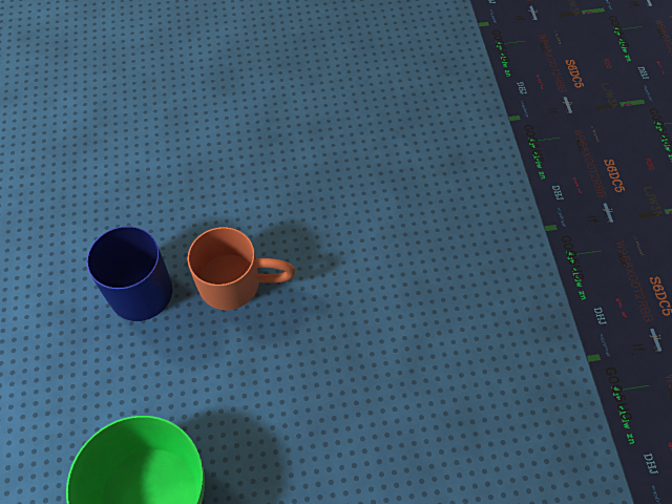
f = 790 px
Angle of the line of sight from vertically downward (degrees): 29
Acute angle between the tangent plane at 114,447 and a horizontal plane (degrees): 73
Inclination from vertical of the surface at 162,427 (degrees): 8
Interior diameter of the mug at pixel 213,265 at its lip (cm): 6.7
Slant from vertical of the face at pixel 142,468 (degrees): 90
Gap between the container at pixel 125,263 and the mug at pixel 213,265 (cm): 2.6
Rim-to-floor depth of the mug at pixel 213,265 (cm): 5.7
